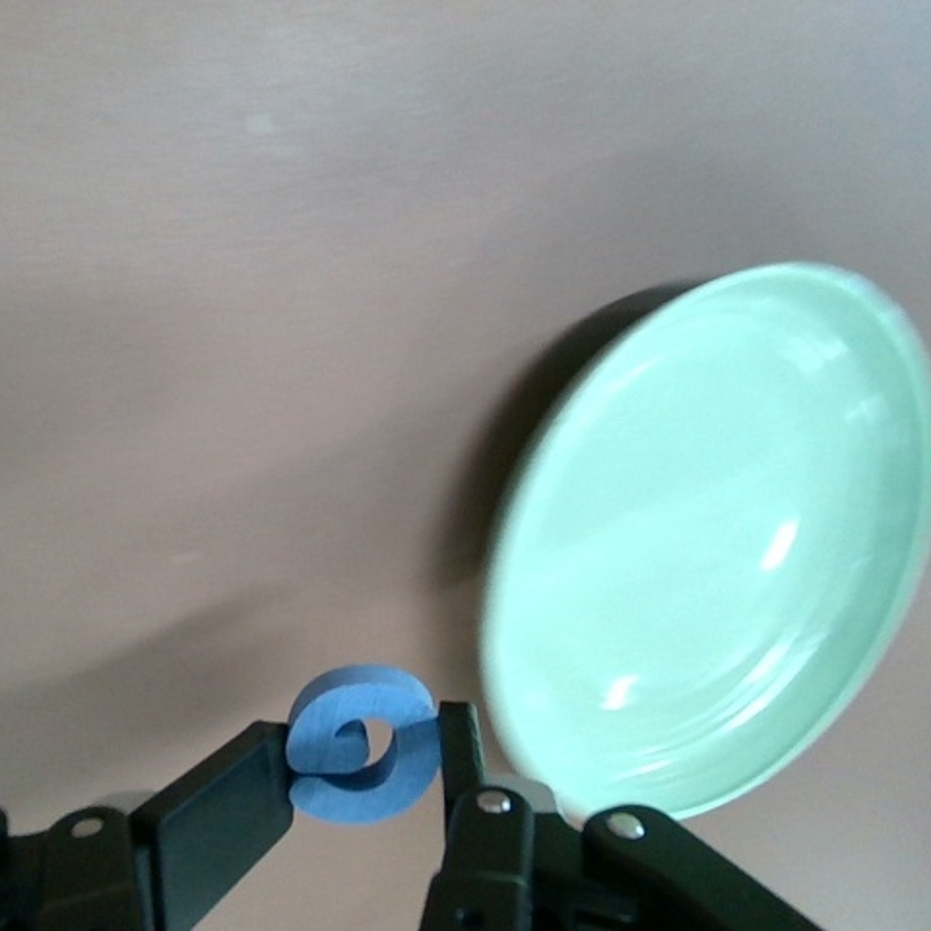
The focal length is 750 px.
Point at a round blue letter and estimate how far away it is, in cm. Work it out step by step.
Pixel: (355, 780)
Endpoints: (363, 666), (363, 823)
Size in pixels = 823 − 666 = 157 px
True size ≈ 3.1 cm
Depth = focal length × true size / size in pixels = 750 × 3.1 / 157 = 14.8 cm
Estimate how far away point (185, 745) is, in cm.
21.5
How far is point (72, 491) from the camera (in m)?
0.185
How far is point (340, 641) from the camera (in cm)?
22.6
